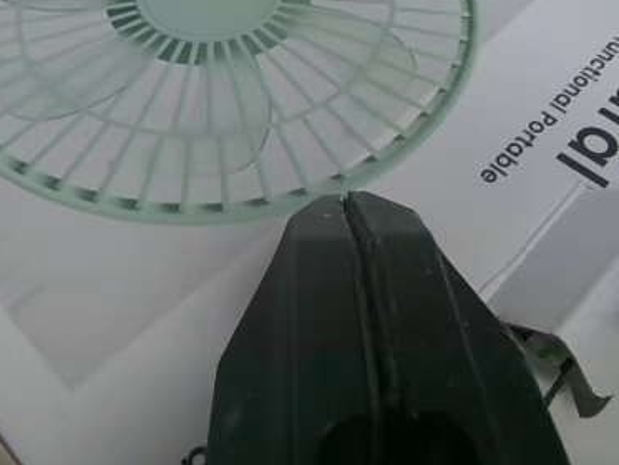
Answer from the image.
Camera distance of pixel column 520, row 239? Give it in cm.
Roughly 10.3 cm
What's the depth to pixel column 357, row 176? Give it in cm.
Roughly 10.8 cm
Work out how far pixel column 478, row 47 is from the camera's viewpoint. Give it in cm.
Roughly 12.4 cm
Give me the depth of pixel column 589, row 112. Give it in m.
Roughly 0.115 m
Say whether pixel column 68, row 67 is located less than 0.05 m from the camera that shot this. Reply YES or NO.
NO
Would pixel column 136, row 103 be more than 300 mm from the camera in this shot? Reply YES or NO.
NO
